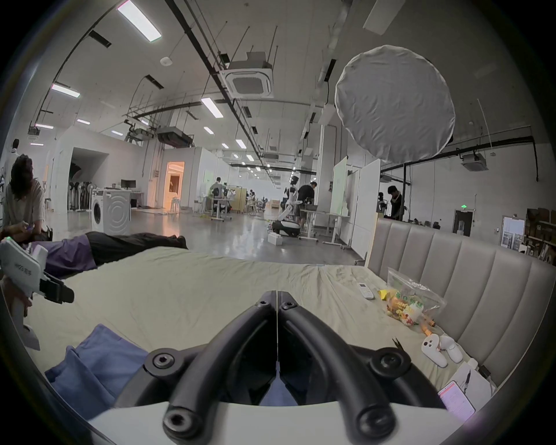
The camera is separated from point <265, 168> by 7.13 meters.
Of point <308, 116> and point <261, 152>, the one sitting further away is point <261, 152>.
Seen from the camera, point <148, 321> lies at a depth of 0.33 meters.
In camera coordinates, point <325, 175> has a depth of 5.58 meters.
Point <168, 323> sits 0.36 meters from the camera.
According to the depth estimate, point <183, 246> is 1.33 meters from the camera.
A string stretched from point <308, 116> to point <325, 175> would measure 2.44 meters.
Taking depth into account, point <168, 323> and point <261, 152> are 8.34 meters apart.
